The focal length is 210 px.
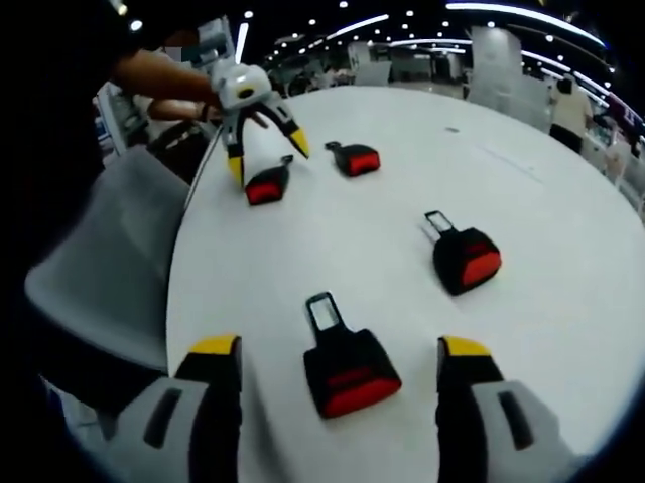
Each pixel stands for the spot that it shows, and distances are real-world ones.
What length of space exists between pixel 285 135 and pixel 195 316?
27.8cm

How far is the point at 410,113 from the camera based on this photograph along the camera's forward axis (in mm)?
516

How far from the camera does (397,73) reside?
4.148 meters

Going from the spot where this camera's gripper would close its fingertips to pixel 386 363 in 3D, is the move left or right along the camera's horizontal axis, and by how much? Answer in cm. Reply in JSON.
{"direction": "right", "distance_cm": 2.6}

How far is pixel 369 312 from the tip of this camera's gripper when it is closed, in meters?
0.037

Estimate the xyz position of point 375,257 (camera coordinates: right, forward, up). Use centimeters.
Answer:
(3.9, 18.3, -0.9)

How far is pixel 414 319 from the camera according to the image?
0.454ft

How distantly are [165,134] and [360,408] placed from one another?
1.421 meters

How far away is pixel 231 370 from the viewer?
0.250ft

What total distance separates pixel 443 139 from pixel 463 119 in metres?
0.253

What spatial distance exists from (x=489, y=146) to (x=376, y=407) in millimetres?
481

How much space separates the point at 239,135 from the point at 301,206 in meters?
0.169

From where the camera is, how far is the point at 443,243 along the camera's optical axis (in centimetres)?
15.2

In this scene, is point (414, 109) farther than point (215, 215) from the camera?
Yes

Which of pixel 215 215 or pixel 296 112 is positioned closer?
pixel 215 215

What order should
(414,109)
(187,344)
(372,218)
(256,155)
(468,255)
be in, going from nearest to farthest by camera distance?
1. (468,255)
2. (187,344)
3. (372,218)
4. (256,155)
5. (414,109)

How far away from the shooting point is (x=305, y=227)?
0.746 ft

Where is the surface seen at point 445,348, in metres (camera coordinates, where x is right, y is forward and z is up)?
(0.056, 0.084, -0.050)

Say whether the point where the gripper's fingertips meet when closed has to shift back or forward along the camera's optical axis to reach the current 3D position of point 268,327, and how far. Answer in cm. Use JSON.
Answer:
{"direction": "forward", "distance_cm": 3.0}

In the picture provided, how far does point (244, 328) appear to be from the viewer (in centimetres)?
15.7

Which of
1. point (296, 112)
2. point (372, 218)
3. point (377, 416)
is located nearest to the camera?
point (377, 416)

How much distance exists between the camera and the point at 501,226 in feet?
0.576

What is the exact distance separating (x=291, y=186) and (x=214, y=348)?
25.0 centimetres

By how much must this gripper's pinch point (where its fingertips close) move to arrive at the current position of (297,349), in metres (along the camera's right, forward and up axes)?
(-0.028, 0.014, -0.013)

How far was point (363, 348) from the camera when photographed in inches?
4.21

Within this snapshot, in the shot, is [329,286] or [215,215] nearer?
[329,286]

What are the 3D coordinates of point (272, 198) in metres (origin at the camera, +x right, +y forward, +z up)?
(-0.077, 0.269, 0.063)
